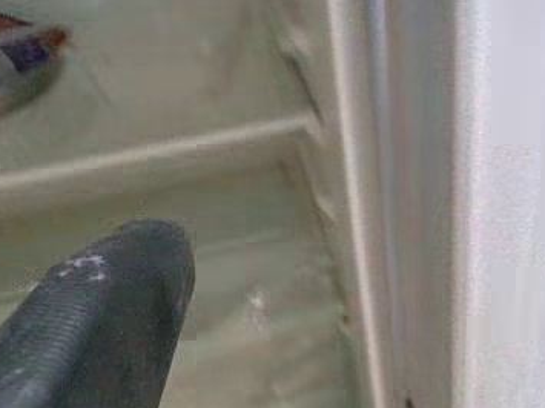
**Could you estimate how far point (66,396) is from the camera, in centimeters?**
Approx. 6.3 centimeters.

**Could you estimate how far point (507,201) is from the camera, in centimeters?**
Approx. 22.3 centimeters.

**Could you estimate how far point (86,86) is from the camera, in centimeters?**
Approx. 50.5 centimeters.

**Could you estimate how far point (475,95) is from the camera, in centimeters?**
Approx. 20.2 centimeters.

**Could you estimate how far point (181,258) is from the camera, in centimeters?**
Approx. 9.8 centimeters.

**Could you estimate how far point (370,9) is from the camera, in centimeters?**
Approx. 24.8 centimeters.

